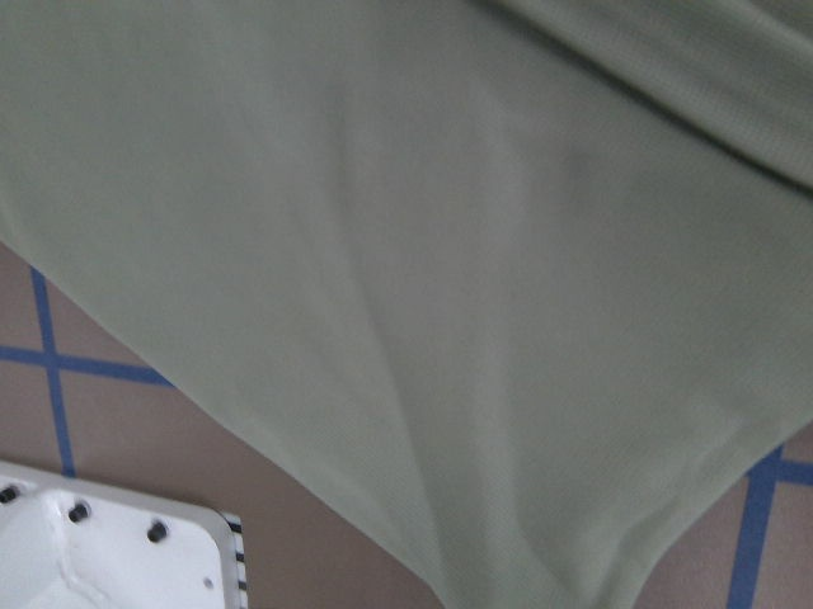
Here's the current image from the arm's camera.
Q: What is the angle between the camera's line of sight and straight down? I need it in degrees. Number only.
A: 28
